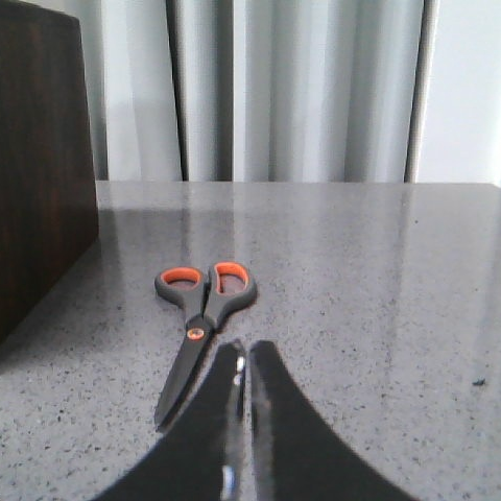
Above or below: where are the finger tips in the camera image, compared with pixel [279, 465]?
In the camera image, the finger tips are above pixel [279, 465].
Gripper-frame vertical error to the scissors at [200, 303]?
Shift 100 mm down.
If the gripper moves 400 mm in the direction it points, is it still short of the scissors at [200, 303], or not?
Nope
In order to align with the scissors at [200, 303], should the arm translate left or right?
Left, that's it.
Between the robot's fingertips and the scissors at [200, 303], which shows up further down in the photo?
In the photo, the robot's fingertips appear further down.
